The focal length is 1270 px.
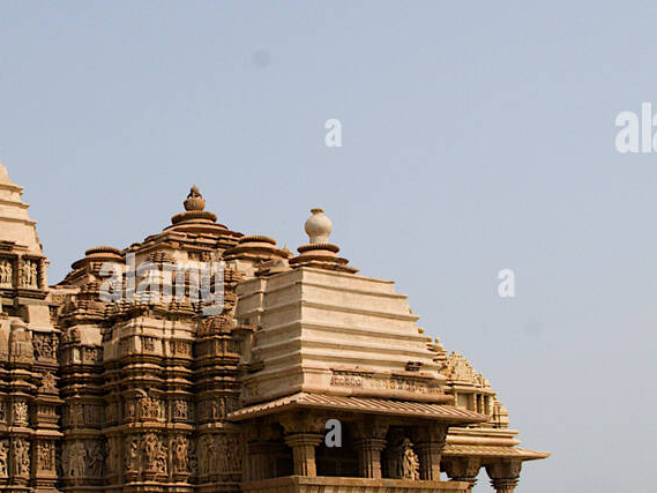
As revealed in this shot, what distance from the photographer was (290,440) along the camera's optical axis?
972 inches

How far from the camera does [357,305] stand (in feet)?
86.4

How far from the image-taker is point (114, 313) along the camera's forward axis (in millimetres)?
27253

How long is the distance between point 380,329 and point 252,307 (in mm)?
2799

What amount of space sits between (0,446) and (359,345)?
7498 mm

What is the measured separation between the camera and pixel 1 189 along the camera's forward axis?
100 feet

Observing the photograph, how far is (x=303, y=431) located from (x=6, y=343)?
6.18 meters

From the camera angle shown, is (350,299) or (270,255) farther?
(270,255)

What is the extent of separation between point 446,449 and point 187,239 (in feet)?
28.7

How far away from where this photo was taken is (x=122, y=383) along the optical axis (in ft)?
84.1

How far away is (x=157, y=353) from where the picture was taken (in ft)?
84.5

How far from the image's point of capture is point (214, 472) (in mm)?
25344

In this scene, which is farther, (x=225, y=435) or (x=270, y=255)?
(x=270, y=255)

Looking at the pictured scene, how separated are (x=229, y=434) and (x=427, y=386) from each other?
14.0ft

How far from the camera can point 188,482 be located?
25.5 m

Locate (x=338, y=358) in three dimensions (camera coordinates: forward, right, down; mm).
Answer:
(25306, 204, 2224)

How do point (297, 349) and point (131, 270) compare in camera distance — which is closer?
point (297, 349)

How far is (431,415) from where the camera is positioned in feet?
85.0

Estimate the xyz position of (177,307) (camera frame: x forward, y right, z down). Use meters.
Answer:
(26.99, -3.22, 1.30)

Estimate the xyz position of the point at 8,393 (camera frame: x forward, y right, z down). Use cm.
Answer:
(2461, -635, 290)

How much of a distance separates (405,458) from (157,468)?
5.29m
